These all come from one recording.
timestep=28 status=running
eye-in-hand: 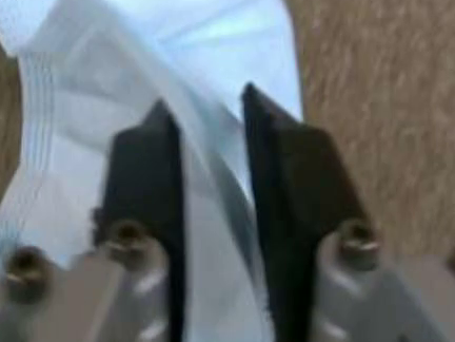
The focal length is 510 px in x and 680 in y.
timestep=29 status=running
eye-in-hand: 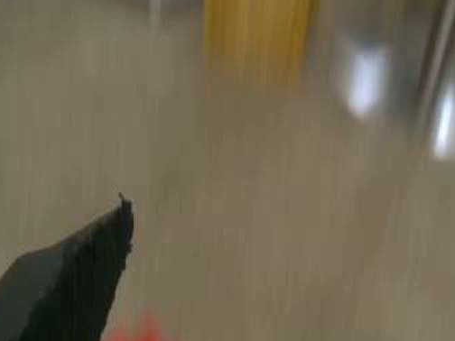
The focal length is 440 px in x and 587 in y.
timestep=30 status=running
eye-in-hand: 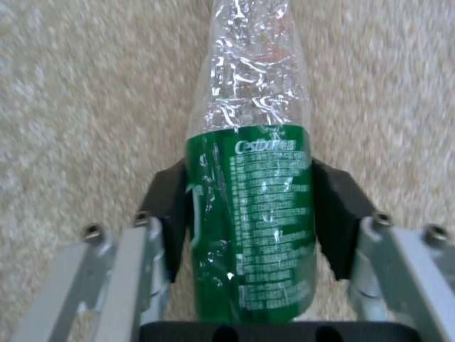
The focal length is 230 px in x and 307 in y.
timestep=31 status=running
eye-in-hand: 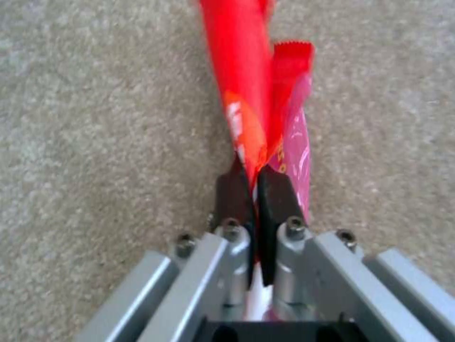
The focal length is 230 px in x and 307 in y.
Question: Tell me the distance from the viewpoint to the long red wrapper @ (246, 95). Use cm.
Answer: Around 11.9 cm.

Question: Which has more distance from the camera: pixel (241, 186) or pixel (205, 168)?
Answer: Pixel (205, 168) sits farther back.

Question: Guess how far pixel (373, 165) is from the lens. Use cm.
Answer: Depth: 17.8 cm.

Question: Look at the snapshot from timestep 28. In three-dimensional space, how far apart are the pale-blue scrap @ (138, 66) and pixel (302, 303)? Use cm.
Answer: Roughly 7.4 cm.

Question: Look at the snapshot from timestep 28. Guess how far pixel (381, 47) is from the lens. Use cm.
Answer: I'd say 20.7 cm.

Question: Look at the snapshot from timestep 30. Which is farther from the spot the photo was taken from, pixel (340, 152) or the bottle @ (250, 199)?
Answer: I think pixel (340, 152).

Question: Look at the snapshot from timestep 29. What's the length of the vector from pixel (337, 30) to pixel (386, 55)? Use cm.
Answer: Best guess: 14.8 cm.

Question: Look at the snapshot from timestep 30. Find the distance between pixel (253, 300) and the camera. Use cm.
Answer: Roughly 9.3 cm.

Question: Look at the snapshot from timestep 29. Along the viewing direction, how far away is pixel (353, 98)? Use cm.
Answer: Approximately 96.7 cm.

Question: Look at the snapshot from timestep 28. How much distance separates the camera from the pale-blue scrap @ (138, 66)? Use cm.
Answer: Somewhere near 14.6 cm.

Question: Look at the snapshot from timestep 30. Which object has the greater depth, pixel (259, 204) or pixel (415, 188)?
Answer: The more distant is pixel (415, 188).

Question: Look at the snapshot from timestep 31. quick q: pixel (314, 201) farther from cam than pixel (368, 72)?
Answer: Nope

